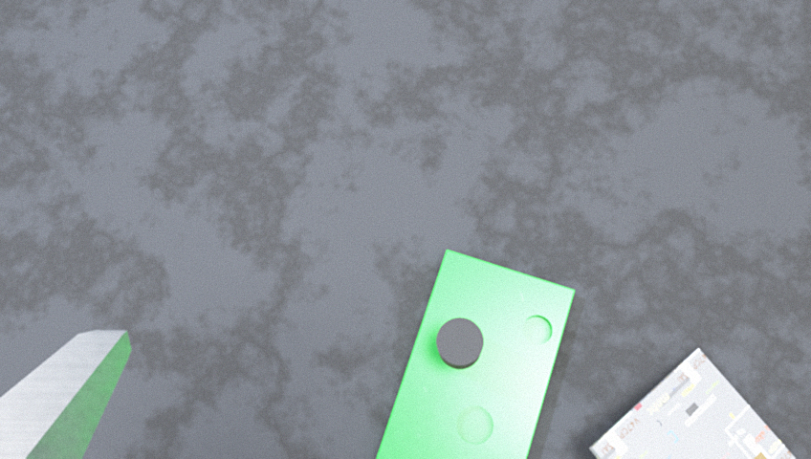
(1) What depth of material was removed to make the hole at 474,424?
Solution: Roughly 0.004 m
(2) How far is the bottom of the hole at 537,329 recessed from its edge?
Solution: Roughly 0.007 m
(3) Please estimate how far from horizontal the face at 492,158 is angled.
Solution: Roughly 0 deg
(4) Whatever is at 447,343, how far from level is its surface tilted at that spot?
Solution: Roughly 0 deg
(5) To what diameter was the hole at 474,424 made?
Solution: Roughly 0.020 m
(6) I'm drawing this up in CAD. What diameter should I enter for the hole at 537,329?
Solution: Roughly 0.016 m
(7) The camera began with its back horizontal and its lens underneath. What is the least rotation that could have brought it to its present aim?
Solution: Roughly 16 deg
